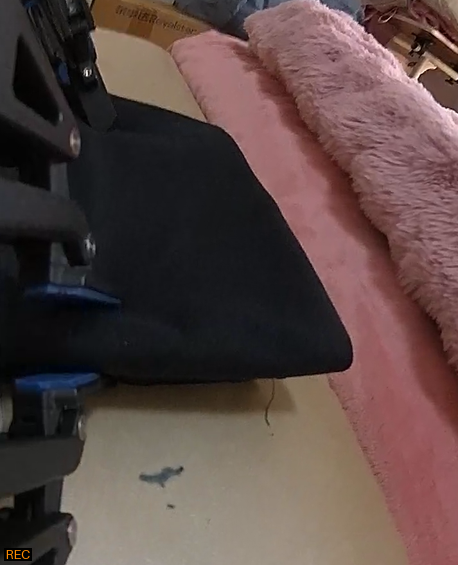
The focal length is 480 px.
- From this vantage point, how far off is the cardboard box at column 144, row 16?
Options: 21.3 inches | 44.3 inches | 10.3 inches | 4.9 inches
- 44.3 inches
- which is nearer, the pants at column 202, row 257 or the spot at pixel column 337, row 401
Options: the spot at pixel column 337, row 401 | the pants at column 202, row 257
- the pants at column 202, row 257
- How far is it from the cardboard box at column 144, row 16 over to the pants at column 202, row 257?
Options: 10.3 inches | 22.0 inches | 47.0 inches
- 47.0 inches
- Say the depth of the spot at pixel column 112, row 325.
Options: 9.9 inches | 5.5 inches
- 5.5 inches
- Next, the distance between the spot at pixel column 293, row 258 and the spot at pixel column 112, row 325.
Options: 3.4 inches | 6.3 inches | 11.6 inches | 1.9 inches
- 3.4 inches
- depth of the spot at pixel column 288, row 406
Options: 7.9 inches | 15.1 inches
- 7.9 inches
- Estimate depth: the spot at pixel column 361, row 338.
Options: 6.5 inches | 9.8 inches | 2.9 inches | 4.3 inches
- 9.8 inches
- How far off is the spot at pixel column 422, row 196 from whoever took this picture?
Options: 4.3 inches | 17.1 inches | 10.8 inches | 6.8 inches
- 10.8 inches
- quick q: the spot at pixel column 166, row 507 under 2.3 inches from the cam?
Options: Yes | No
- No
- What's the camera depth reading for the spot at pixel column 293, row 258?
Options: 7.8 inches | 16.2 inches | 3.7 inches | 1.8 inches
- 7.8 inches
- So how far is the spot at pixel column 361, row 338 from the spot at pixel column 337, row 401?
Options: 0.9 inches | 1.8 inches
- 1.8 inches
